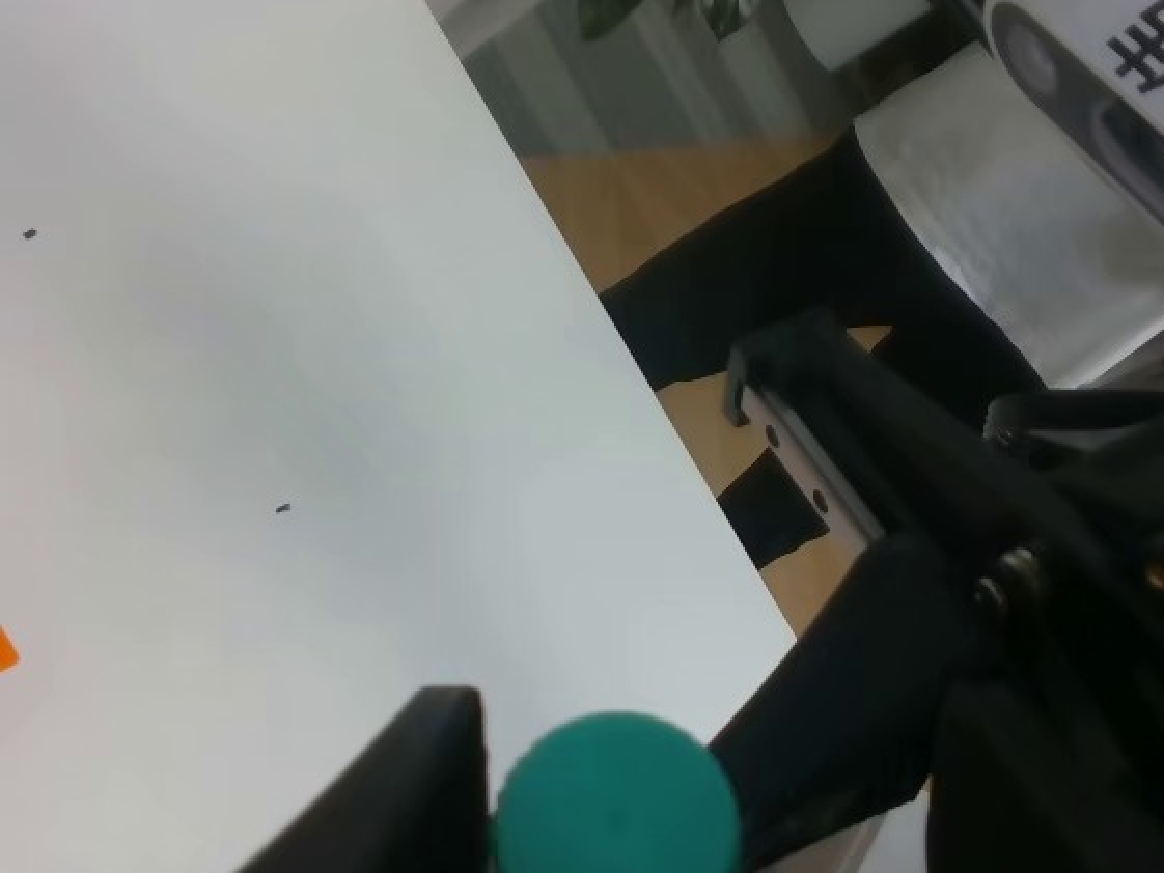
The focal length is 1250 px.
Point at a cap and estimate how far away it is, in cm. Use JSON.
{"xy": [617, 828], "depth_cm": 10.1}
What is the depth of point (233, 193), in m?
0.48
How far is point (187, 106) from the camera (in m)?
0.49
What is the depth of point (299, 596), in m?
0.42
